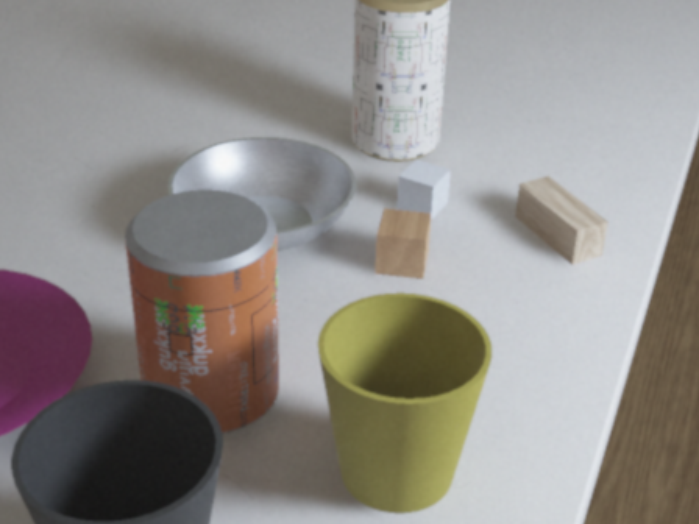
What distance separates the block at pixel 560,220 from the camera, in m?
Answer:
0.725
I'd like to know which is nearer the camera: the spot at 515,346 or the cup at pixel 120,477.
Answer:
cup at pixel 120,477
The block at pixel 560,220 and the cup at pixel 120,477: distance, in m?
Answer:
0.337
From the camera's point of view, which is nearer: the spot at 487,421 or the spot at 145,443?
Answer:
spot at 145,443
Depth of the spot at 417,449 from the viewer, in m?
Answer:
0.516
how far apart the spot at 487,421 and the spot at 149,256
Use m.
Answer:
0.203
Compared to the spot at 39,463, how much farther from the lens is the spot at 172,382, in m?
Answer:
0.080
